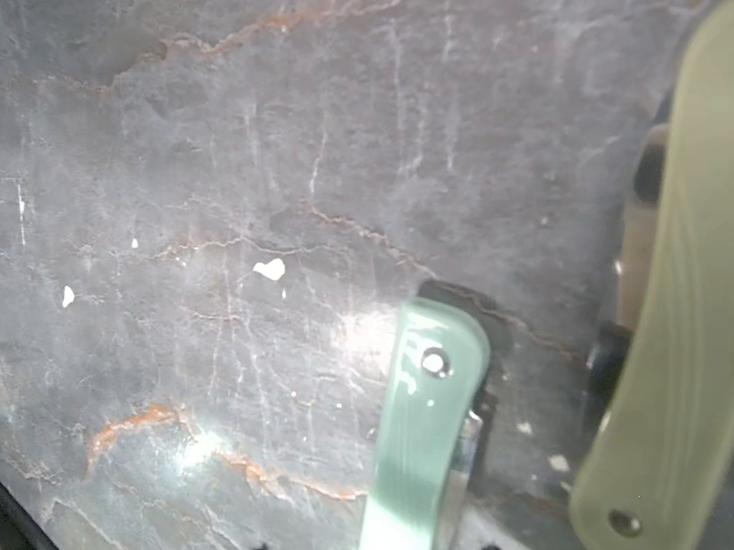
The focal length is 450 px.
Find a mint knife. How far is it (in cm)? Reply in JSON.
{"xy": [417, 445], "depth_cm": 10.8}
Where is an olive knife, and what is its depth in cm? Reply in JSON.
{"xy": [717, 286], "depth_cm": 7.4}
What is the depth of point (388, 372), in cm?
11.7
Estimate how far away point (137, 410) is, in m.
0.177
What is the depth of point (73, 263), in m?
0.184
